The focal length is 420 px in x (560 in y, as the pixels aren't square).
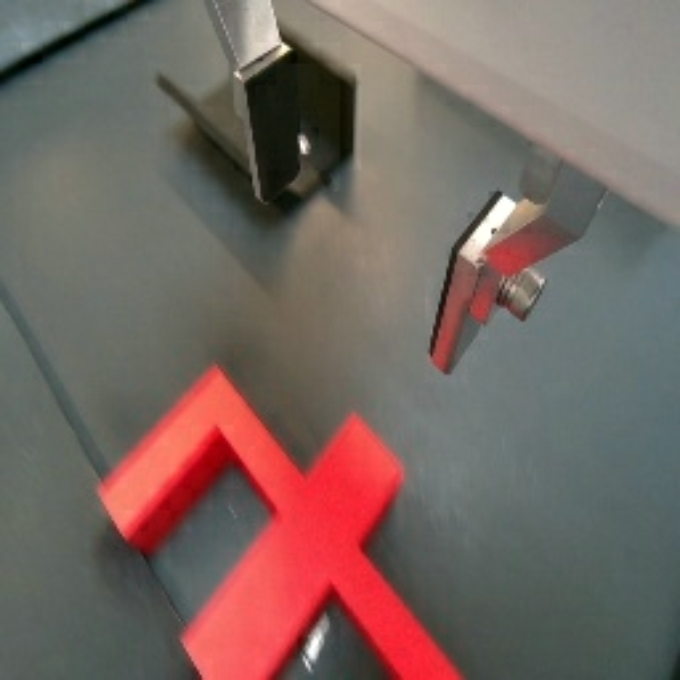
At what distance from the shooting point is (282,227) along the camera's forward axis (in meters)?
0.288

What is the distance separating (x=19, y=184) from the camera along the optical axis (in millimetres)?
308

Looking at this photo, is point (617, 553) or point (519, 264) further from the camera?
point (617, 553)

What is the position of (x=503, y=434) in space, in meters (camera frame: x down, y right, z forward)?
(0.039, 0.093, 0.225)

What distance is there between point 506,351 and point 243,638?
7.18 inches

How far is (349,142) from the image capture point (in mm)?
307

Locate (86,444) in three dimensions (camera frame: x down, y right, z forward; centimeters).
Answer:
(4.3, -13.4, 22.4)

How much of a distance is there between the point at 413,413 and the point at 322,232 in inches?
4.52

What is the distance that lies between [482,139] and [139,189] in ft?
0.866

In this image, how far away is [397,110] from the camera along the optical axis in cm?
34.1

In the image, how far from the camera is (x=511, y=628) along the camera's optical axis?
0.187 meters

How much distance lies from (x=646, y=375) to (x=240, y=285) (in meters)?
0.248

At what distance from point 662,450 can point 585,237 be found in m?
0.116

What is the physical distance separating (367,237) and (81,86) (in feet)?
0.911

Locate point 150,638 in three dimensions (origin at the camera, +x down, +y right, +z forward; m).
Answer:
(0.095, -0.077, 0.173)

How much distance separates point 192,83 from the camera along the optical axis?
35.7 centimetres

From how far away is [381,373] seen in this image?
9.49 inches

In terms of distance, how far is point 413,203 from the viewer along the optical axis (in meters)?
0.297

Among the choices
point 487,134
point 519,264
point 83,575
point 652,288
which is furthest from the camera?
point 487,134

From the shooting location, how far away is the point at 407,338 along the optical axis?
25.1 cm

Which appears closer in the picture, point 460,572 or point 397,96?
point 460,572

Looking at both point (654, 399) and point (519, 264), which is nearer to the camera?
point (519, 264)

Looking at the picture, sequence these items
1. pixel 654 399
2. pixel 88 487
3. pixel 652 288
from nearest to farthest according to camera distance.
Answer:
pixel 88 487 < pixel 654 399 < pixel 652 288
